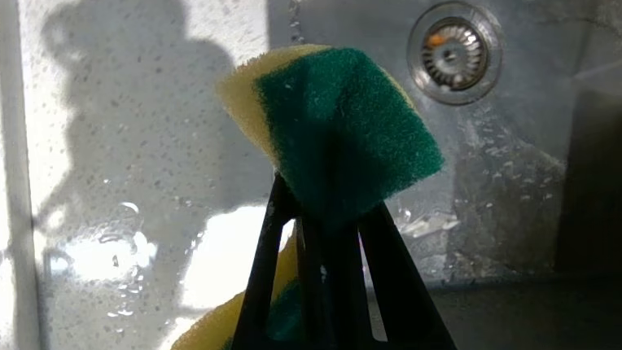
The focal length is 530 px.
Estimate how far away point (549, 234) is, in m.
0.624
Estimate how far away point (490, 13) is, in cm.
59.9
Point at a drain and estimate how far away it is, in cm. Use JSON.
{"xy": [453, 41], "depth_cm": 59.5}
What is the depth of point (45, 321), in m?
0.324
